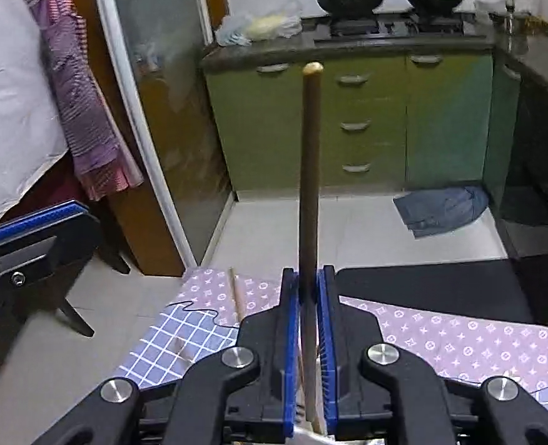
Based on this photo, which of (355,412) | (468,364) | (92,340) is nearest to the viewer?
(355,412)

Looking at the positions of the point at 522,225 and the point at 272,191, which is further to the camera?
the point at 272,191

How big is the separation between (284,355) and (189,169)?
5.069ft

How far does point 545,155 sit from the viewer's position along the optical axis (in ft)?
3.338

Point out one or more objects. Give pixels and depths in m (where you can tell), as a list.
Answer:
- checked tablecloth [461, 339]: 0.448 m
- dark chopstick [309, 176]
- cloth [441, 207]: 1.742 m

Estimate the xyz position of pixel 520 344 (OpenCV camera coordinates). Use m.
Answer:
(0.320, 0.169, 0.416)

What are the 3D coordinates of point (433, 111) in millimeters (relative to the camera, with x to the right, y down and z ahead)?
(707, -486, 1554)

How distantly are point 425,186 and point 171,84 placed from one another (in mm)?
1294

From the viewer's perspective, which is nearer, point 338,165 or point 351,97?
point 351,97

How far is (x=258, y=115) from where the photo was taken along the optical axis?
5.623ft

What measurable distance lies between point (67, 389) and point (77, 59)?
1207 mm

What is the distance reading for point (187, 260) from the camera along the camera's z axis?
4.962ft

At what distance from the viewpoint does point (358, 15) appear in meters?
1.538

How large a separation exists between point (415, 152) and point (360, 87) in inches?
16.75

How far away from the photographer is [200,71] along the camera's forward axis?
1.647m

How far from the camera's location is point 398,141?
66.41 inches

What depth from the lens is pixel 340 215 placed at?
186.5 cm

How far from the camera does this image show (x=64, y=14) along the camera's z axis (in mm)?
945
